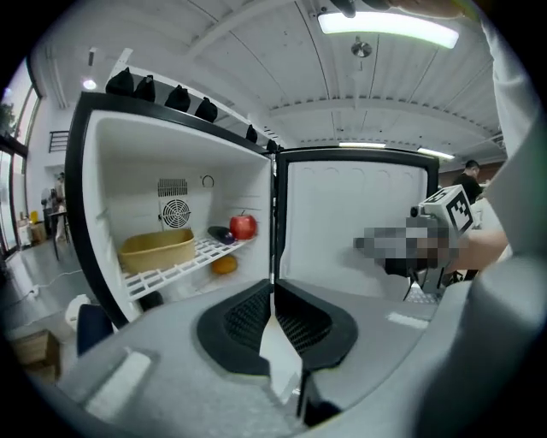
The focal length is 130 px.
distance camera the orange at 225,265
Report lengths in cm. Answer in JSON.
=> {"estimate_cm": 45.5}
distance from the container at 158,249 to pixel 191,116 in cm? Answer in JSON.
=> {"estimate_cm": 23.7}
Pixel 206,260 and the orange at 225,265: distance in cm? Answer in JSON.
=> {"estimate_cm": 22.7}
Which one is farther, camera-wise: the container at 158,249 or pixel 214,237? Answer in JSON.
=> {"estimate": "pixel 214,237"}
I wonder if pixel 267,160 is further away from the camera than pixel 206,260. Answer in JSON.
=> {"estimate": true}
